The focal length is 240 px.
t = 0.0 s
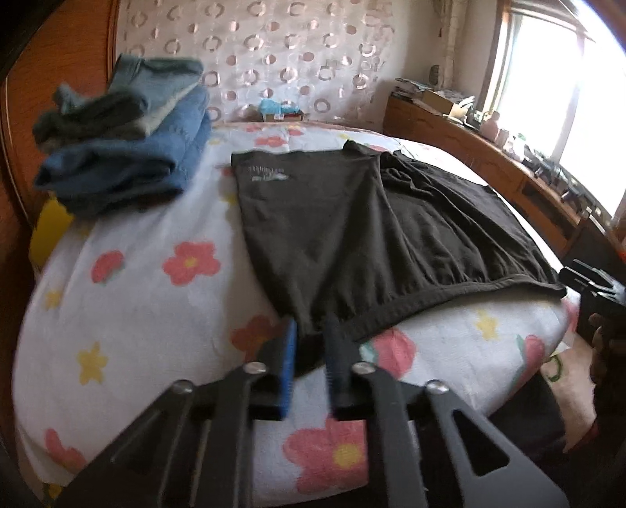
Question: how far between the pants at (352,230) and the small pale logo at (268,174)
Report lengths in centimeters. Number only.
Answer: 11.7

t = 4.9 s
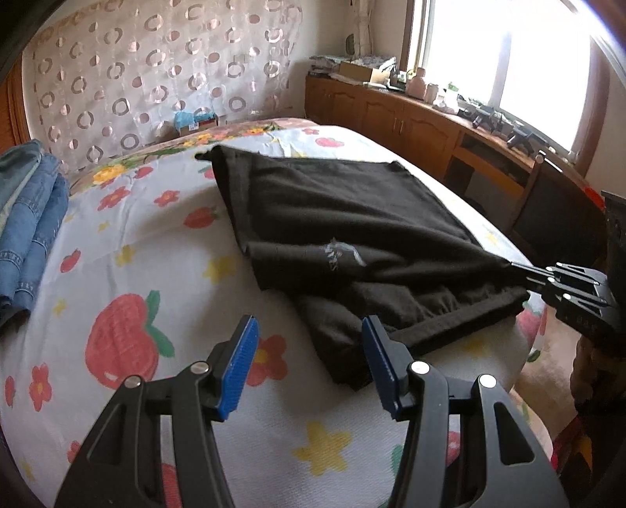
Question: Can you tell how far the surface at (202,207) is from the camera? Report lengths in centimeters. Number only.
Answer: 22.4

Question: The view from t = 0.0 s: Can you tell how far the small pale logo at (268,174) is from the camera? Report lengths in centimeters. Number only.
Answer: 24.4

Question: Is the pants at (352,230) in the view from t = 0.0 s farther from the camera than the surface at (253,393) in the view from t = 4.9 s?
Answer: yes

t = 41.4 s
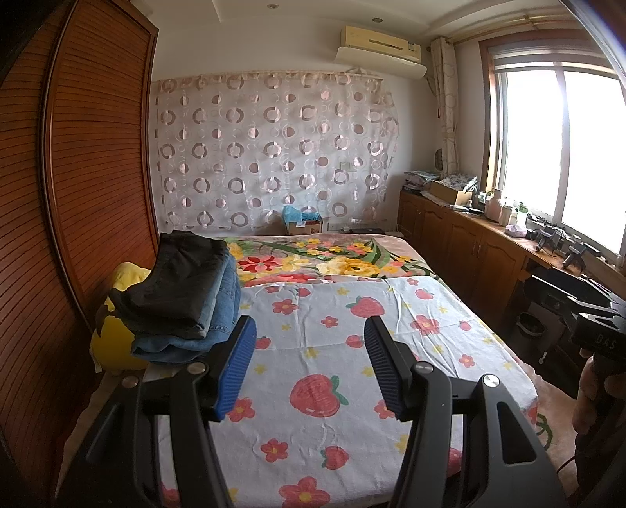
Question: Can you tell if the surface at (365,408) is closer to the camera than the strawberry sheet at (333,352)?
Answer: yes

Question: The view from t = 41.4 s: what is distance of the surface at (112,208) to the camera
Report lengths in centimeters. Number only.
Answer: 72.2

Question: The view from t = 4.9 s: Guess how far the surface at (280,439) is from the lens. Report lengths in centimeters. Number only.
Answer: 9.9

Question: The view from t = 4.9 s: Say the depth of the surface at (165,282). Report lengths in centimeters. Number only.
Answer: 15.9

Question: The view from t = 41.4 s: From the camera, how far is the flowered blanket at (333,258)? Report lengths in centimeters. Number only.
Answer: 134.9

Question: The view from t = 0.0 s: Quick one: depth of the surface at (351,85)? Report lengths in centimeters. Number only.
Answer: 165.7

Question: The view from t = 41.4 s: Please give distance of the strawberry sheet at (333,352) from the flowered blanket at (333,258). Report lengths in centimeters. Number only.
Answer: 97.6

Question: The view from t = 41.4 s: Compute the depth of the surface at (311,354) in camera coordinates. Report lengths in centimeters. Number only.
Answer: 38.6

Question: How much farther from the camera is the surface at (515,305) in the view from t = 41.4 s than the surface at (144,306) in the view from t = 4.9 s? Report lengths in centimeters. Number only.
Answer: 97.0

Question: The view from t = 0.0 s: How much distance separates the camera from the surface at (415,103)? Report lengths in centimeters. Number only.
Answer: 154.7

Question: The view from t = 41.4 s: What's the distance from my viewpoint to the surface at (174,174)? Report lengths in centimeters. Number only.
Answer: 182.0

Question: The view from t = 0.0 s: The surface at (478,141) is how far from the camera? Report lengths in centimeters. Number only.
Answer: 110.7

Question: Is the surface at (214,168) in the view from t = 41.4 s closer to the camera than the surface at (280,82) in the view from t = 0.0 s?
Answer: no

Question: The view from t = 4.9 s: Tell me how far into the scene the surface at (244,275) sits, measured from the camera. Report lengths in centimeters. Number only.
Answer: 17.1

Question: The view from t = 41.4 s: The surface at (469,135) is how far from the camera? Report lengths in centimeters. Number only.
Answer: 160.6

